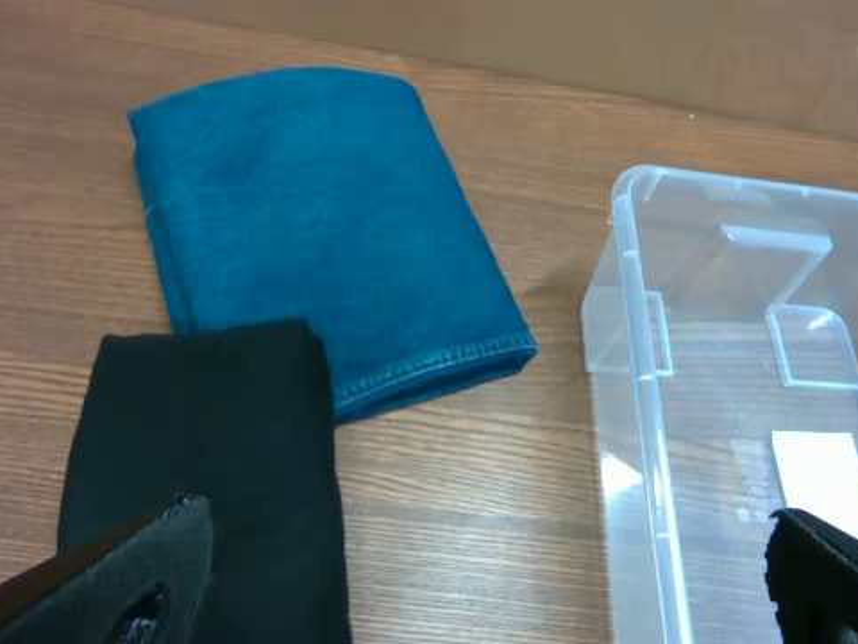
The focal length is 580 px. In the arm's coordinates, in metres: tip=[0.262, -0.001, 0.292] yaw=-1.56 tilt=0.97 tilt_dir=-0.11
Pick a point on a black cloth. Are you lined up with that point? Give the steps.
Black cloth: pixel (206, 467)
Spot straight below the gripper: (397, 612)
Error right in the image ≈ -0.111 m
Error up in the image ≈ 0.065 m
Image right, in the arm's axes = (cos(yaw), sin(yaw)) = (cos(-1.56), sin(-1.56)) = (0.011, -1.000)
Image up, in the arm's axes = (-sin(yaw), cos(yaw)) = (1.000, 0.011)
Move = error right × image right + error up × image up = -0.111 × (0.011, -1.000) + 0.065 × (1.000, 0.011) = (0.064, 0.112) m
Target = tip + move = (0.262, -0.001) + (0.064, 0.112) = (0.326, 0.111) m
Length of the move = √(0.064² + 0.112²) = 0.129 m
Lined up (within 0.02 m)? 0.129 ≥ 0.02, so no
